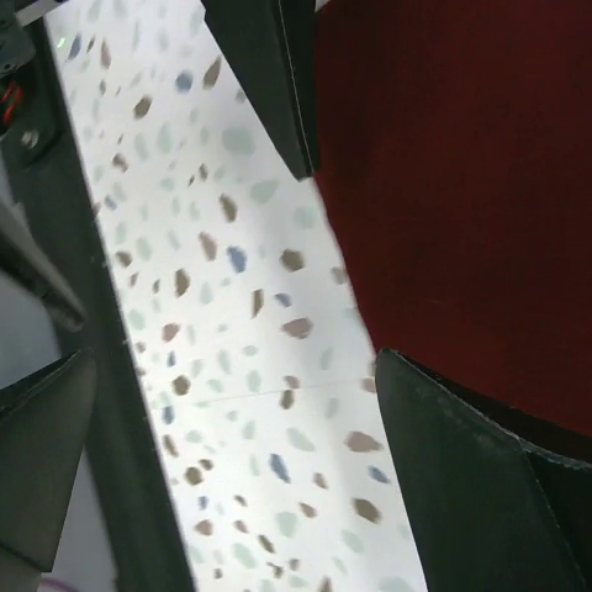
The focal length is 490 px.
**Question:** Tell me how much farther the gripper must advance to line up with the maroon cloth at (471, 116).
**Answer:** 0.101 m

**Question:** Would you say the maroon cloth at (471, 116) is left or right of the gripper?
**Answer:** right

